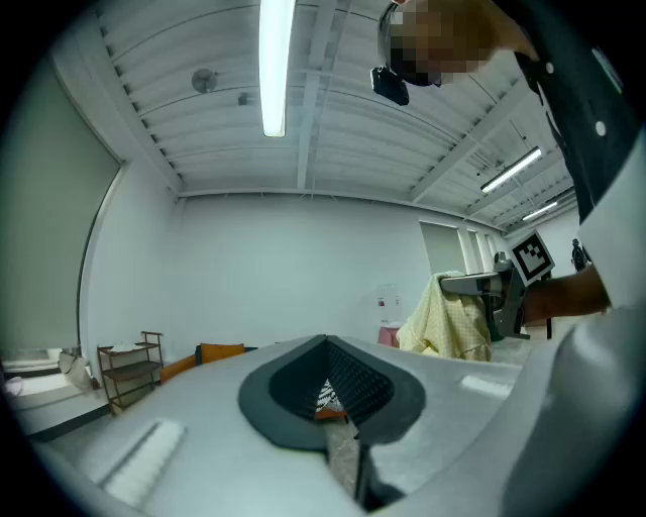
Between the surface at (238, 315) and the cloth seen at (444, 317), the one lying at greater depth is the surface at (238, 315).
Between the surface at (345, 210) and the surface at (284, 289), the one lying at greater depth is the surface at (345, 210).
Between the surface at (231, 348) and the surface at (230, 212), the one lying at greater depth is the surface at (230, 212).
